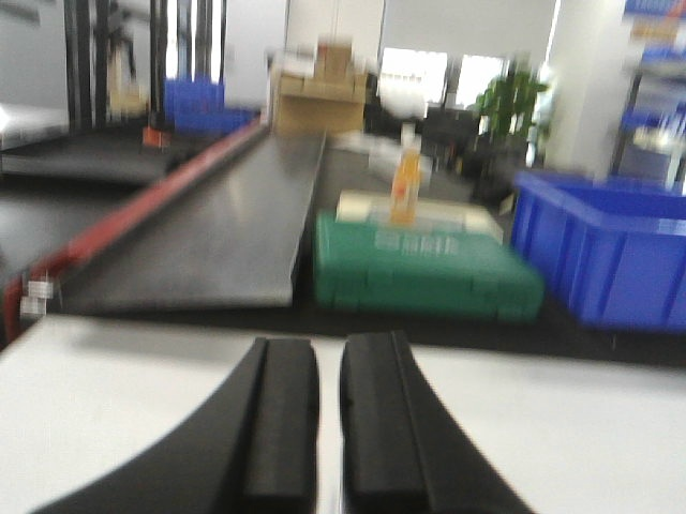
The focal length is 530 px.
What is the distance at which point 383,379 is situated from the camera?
0.315 feet

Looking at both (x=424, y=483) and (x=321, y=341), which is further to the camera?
(x=321, y=341)

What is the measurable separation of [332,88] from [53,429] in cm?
235.8

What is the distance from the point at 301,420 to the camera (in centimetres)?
8.8

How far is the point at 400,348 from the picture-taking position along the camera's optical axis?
107mm

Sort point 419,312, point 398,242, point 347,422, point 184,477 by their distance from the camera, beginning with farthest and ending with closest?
point 398,242 → point 419,312 → point 347,422 → point 184,477

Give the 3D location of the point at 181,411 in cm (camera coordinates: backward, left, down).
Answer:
(-58.6, 16.4, 19.9)

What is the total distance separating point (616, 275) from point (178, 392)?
0.63 m

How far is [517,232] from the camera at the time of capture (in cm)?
105.0

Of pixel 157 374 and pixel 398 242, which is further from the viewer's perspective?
pixel 398 242

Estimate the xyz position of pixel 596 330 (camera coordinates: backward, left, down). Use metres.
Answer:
(-0.808, -0.403, 0.150)

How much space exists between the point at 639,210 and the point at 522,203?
0.26 m

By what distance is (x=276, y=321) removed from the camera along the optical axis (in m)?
0.77

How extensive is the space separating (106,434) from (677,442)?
642 mm

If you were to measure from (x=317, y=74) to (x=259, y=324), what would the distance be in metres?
2.20

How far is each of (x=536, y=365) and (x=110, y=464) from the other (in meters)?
0.56

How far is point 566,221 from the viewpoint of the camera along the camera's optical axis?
2.772ft

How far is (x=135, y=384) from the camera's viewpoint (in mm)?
624

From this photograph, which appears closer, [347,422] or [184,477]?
[184,477]

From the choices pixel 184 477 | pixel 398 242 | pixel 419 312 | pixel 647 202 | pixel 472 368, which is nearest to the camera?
pixel 184 477

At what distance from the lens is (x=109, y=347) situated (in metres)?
0.69

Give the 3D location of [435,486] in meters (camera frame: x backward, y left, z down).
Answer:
(-0.071, -0.014, 0.034)

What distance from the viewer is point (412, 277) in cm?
77.1
